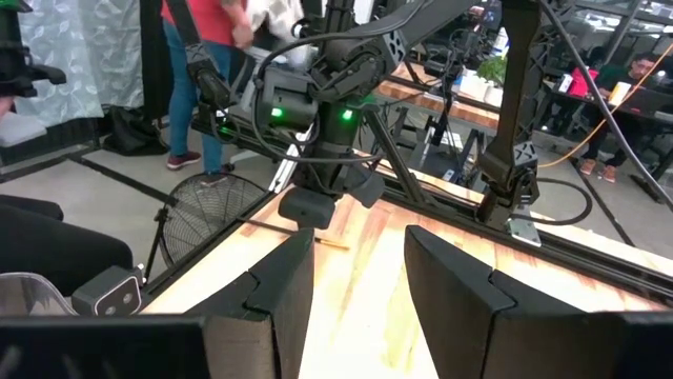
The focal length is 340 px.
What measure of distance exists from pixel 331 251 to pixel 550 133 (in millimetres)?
4134

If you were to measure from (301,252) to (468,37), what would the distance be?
5.847 feet

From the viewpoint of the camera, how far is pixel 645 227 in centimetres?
274.3

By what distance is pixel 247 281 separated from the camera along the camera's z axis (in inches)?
2.79

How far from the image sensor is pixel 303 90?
0.374 m

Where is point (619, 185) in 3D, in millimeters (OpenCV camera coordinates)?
(2954, -16, 3507)

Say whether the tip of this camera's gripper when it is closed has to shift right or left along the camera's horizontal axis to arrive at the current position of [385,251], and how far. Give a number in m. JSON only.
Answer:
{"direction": "right", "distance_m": 0.066}

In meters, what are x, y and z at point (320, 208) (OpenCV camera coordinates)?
(-0.016, 0.024, 0.388)

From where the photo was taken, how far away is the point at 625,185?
11.631 feet

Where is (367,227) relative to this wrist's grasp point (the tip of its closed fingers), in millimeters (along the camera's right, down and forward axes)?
(43, 47, 451)

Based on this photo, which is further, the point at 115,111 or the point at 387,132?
the point at 115,111

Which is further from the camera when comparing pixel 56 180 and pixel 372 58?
pixel 56 180

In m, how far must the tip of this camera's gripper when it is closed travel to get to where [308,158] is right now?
0.295

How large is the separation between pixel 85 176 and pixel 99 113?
0.443 meters

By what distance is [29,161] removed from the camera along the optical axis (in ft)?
6.205

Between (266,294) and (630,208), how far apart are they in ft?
13.103

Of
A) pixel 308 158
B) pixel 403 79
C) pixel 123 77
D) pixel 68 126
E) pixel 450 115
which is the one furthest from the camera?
pixel 123 77

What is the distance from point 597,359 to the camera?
3.8 cm

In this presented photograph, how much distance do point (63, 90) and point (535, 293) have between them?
244.3 cm

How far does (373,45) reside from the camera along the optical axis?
14.18 inches

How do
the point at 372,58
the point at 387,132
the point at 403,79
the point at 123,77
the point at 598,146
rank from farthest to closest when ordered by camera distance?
1. the point at 598,146
2. the point at 123,77
3. the point at 403,79
4. the point at 387,132
5. the point at 372,58

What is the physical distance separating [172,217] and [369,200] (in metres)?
1.004

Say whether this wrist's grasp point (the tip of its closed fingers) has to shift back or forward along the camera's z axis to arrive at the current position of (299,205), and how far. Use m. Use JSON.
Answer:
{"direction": "forward", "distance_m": 0.274}

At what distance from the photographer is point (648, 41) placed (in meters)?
3.377

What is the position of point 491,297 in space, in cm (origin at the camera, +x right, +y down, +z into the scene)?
(2.9, 2.0, 6.2)

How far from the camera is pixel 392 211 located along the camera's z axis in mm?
624

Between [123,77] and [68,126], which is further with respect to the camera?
[123,77]
